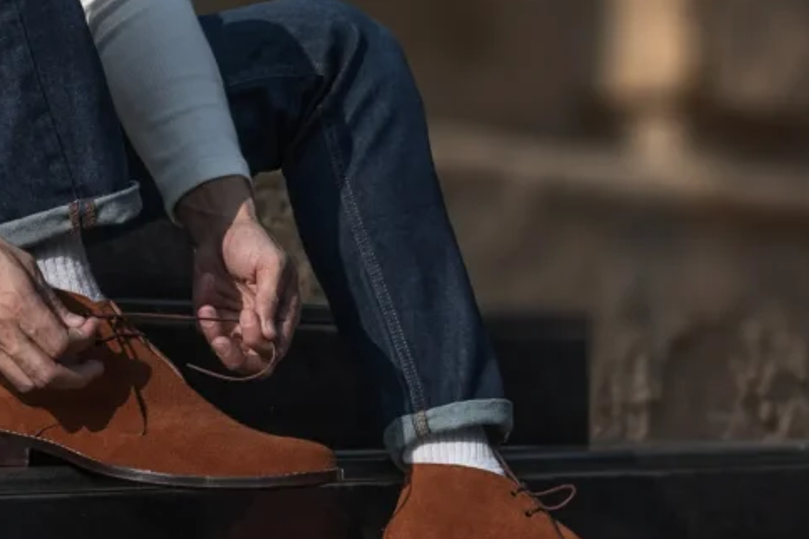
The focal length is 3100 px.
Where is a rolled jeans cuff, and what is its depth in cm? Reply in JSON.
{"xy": [72, 218], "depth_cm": 239.5}
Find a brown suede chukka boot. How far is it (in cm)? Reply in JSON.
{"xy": [128, 424], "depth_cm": 243.4}
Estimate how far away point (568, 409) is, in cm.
332.6
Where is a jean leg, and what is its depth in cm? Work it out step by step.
Position in the image: (364, 203)
Edge pixels: (277, 2), (461, 424)
Size in pixels = sqrt((461 - 277)**2 + (424 - 2)**2) = 460 px
True size ~ 38.6 cm
Distance = focal length * true size / size in pixels = 3100 * 38.6 / 460 = 260.1 cm
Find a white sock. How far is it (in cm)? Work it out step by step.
Position in the image: (456, 451)
Edge pixels: (406, 449), (496, 452)
Size in pixels = sqrt((496 - 406)**2 + (452 - 449)**2) = 90 px
True size ~ 7.4 cm
Distance = focal length * true size / size in pixels = 3100 * 7.4 / 90 = 254.9 cm
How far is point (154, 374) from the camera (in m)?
2.446
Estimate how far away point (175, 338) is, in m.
2.856
